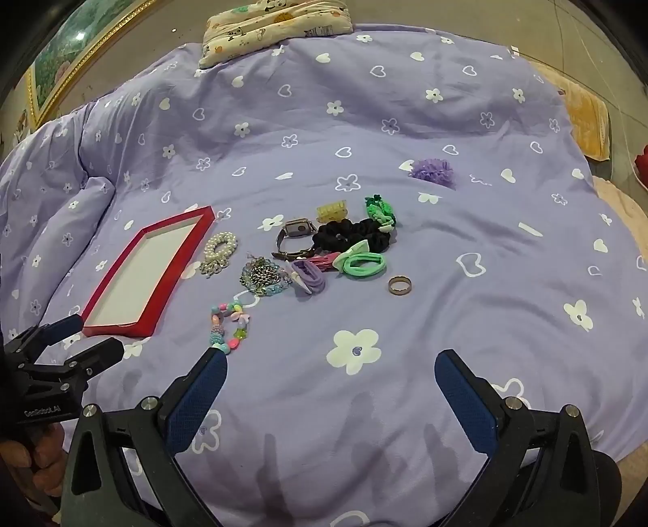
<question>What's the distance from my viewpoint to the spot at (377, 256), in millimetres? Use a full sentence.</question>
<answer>The spot at (377, 256) has a depth from the camera of 260 mm.</answer>
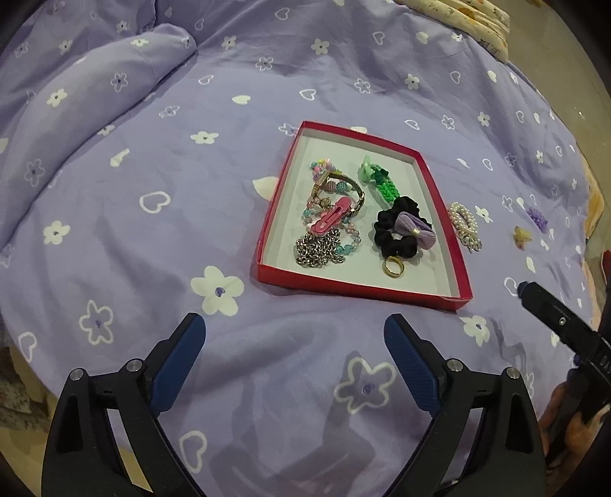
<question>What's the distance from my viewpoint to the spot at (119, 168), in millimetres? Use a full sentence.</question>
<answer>The spot at (119, 168) has a depth from the camera of 250 mm.</answer>
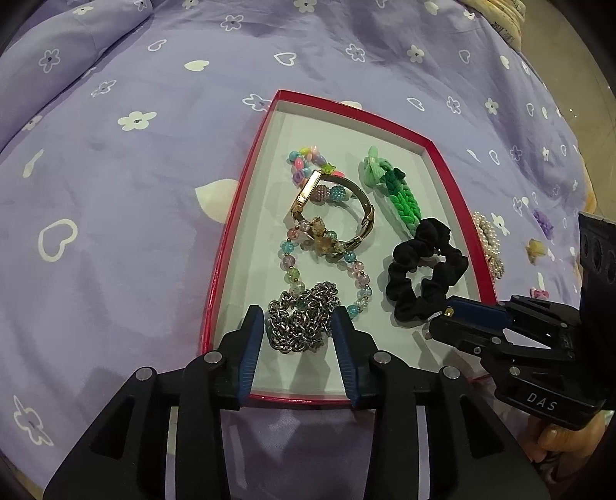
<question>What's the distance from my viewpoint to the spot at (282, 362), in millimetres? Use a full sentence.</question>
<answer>The spot at (282, 362) has a depth from the camera of 121 mm.</answer>
